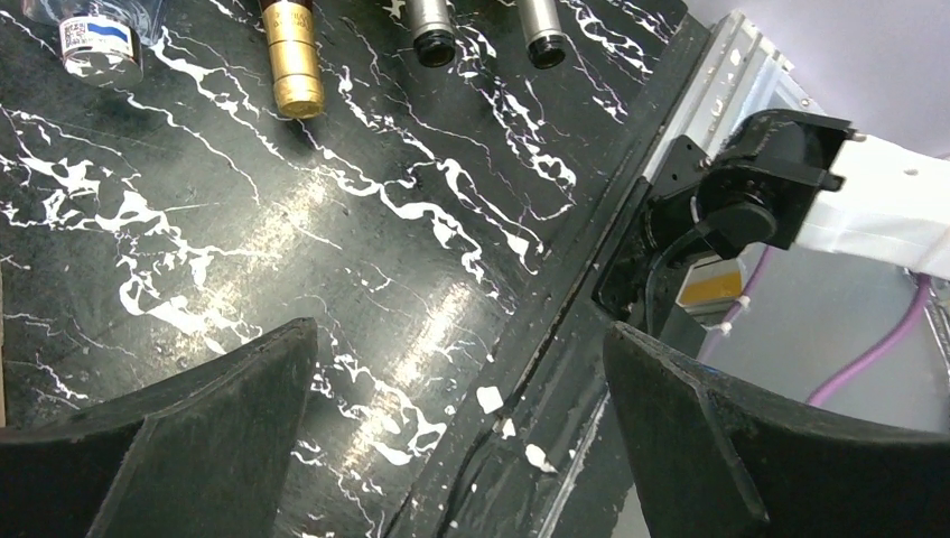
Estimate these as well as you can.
Q: If a vertical crop line were drawn between the gold cap at pixel 291,45 and the blue-lettered bottle at pixel 106,27, which side, right or left, should you keep to retain the blue-lettered bottle at pixel 106,27?
A: Left.
Q: To give the blue-lettered bottle at pixel 106,27 more sideways clearance from the gold cap at pixel 291,45, which way should the blue-lettered bottle at pixel 106,27 be slid in the image, left or right?
A: Left.
